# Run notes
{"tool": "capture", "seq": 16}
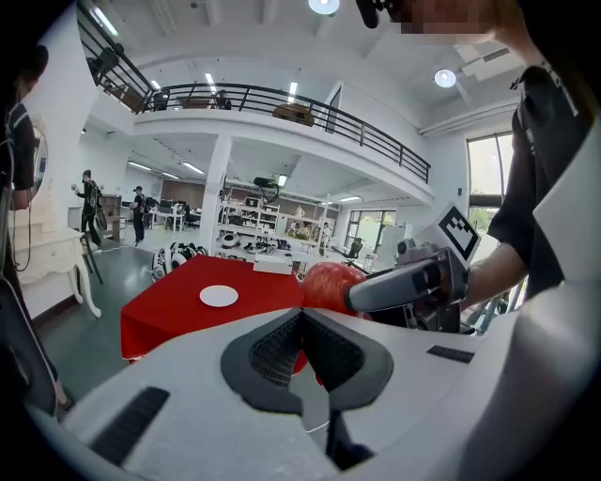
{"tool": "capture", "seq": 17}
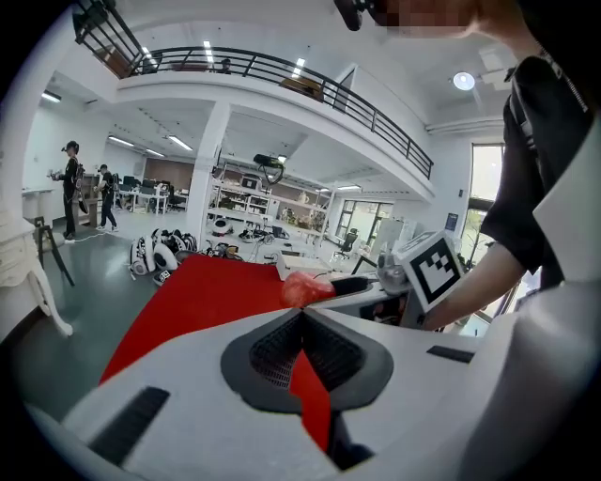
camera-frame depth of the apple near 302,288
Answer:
0.18 metres
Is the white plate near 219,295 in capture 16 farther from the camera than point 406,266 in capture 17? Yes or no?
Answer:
yes
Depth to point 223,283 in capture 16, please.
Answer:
0.64 metres
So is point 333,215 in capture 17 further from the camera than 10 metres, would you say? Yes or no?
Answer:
no
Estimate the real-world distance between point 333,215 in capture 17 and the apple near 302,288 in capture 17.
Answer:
5.92 metres
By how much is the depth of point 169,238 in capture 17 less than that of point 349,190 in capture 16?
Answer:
3.07 metres
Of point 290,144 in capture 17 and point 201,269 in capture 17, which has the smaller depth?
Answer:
point 201,269 in capture 17
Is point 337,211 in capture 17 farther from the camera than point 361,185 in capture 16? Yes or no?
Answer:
yes
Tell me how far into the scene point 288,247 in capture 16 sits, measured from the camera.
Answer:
3.60 metres
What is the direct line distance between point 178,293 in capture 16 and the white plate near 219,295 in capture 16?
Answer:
0.17 metres
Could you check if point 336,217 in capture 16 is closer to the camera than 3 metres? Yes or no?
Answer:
no
